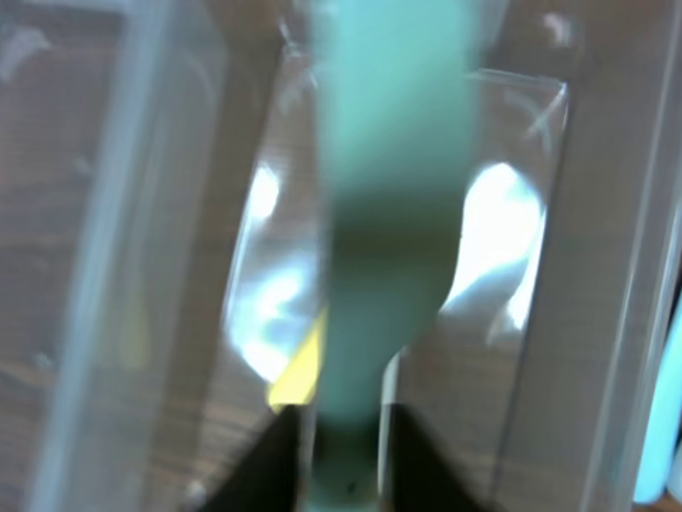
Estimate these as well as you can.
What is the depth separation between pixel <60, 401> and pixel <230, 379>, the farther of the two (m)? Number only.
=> 0.092
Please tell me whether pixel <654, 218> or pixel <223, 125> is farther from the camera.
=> pixel <223, 125>
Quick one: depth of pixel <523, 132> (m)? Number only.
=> 0.240
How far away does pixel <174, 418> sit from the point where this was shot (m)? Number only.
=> 0.262
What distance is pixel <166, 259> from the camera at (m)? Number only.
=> 0.268
